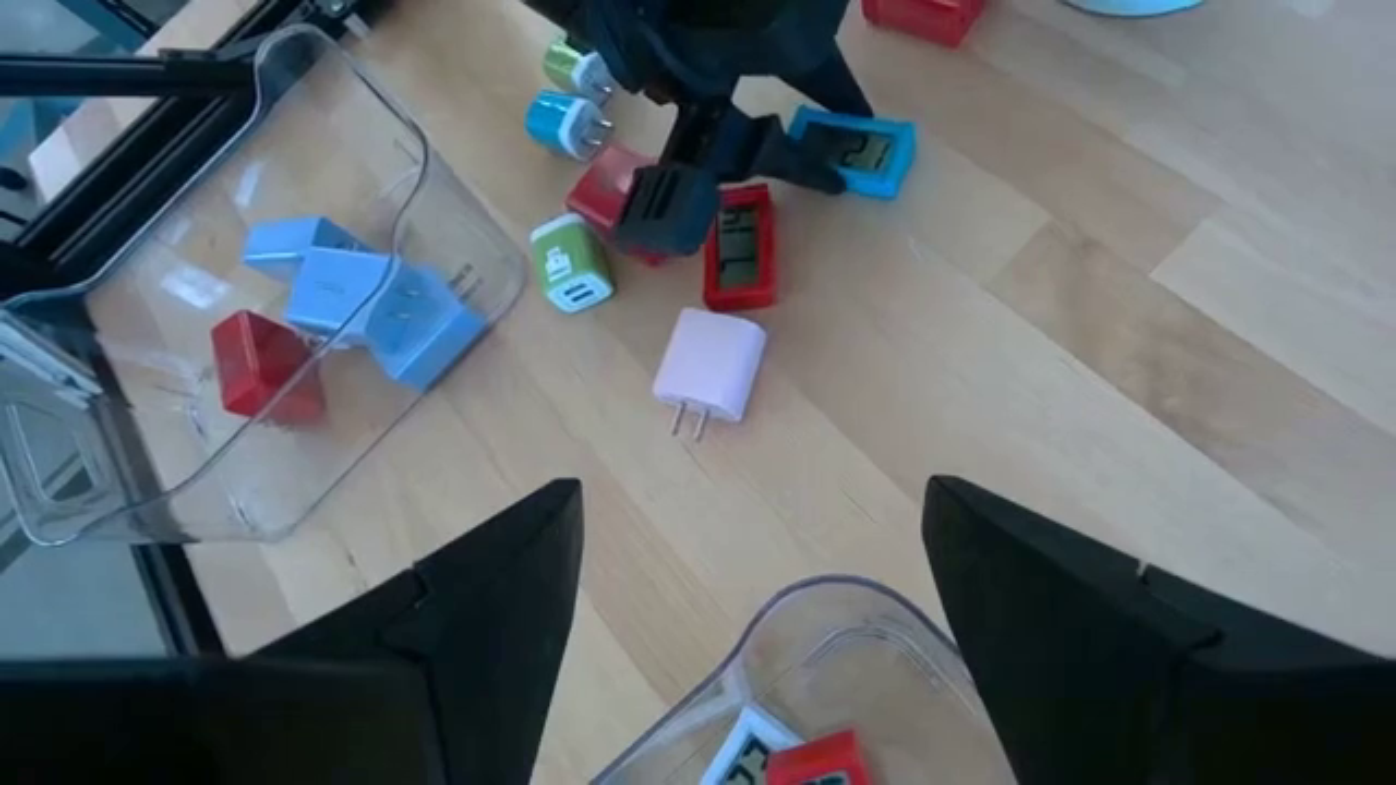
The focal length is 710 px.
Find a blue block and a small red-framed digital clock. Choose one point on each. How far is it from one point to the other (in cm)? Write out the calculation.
Blue block: at (278, 238), depth: about 41.5 cm
Small red-framed digital clock: at (738, 271), depth: about 35.4 cm
Difference in the image plane: about 27.0 cm
Depth difference = 41.5 - 35.4 = 6.1 cm
Straight-line distance = sqrt(difference in the image plane^2 + depth difference^2) = sqrt(27.0^2 + 6.1^2) = 27.7 cm
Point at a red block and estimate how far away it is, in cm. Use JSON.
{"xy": [258, 347], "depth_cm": 40.4}
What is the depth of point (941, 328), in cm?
32.6
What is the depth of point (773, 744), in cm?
27.7
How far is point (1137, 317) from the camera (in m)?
0.301
